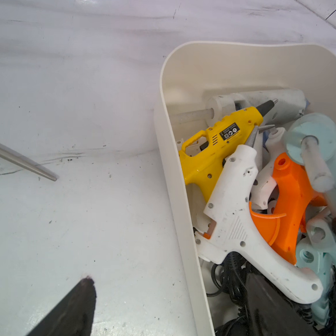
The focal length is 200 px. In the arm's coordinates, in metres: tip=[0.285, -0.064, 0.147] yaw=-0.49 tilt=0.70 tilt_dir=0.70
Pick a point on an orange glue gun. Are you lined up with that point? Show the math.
Orange glue gun: at (291, 193)
Where the gripper would land if it went straight down: (129, 242)
Gap right in the image: about 0.140 m
Gap up in the image: about 0.048 m
Image right, in the arm's axes = (cos(yaw), sin(yaw)) = (cos(-0.49), sin(-0.49)) = (0.882, -0.471)
Image up, in the arm's axes = (-sin(yaw), cos(yaw)) = (0.471, 0.882)
Move = gap right * image right + gap up * image up = 0.140 * (0.882, -0.471) + 0.048 * (0.471, 0.882) = (0.146, -0.024) m
Target = tip + move = (0.285, -0.064) + (0.146, -0.024) = (0.431, -0.088) m
Length of the move = sqrt(0.146^2 + (-0.024)^2) = 0.148 m
Lined up (within 0.02 m)? 0.148 >= 0.02, so no
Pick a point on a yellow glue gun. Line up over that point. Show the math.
Yellow glue gun: at (219, 142)
Where the gripper would land if it went straight down: (129, 242)
Gap right in the image: about 0.075 m
Gap up in the image: about 0.095 m
Image right, in the arm's axes = (cos(yaw), sin(yaw)) = (cos(-0.49), sin(-0.49)) = (0.882, -0.471)
Image up, in the arm's axes = (-sin(yaw), cos(yaw)) = (0.471, 0.882)
Move = gap right * image right + gap up * image up = 0.075 * (0.882, -0.471) + 0.095 * (0.471, 0.882) = (0.111, 0.048) m
Target = tip + move = (0.285, -0.064) + (0.111, 0.048) = (0.396, -0.016) m
Length of the move = sqrt(0.111^2 + 0.048^2) = 0.121 m
Lined up already (within 0.02 m)? 0.121 >= 0.02, so no
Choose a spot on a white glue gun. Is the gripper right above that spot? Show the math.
White glue gun: at (233, 217)
Where the gripper would land if it went straight down: (129, 242)
Gap right in the image: about 0.078 m
Gap up in the image: about 0.027 m
Image right, in the arm's axes = (cos(yaw), sin(yaw)) = (cos(-0.49), sin(-0.49)) = (0.882, -0.471)
Image up, in the arm's axes = (-sin(yaw), cos(yaw)) = (0.471, 0.882)
Move = gap right * image right + gap up * image up = 0.078 * (0.882, -0.471) + 0.027 * (0.471, 0.882) = (0.082, -0.013) m
Target = tip + move = (0.285, -0.064) + (0.082, -0.013) = (0.367, -0.077) m
Length of the move = sqrt(0.082^2 + (-0.013)^2) = 0.083 m
Lined up (within 0.02 m)? 0.083 >= 0.02, so no
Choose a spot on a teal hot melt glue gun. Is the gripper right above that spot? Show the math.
Teal hot melt glue gun: at (327, 131)
Where the gripper would land if it went straight down: (129, 242)
Gap right in the image: about 0.148 m
Gap up in the image: about 0.094 m
Image right, in the arm's axes = (cos(yaw), sin(yaw)) = (cos(-0.49), sin(-0.49)) = (0.882, -0.471)
Image up, in the arm's axes = (-sin(yaw), cos(yaw)) = (0.471, 0.882)
Move = gap right * image right + gap up * image up = 0.148 * (0.882, -0.471) + 0.094 * (0.471, 0.882) = (0.175, 0.013) m
Target = tip + move = (0.285, -0.064) + (0.175, 0.013) = (0.460, -0.051) m
Length of the move = sqrt(0.175^2 + 0.013^2) = 0.175 m
Lined up (within 0.02 m)? 0.175 >= 0.02, so no
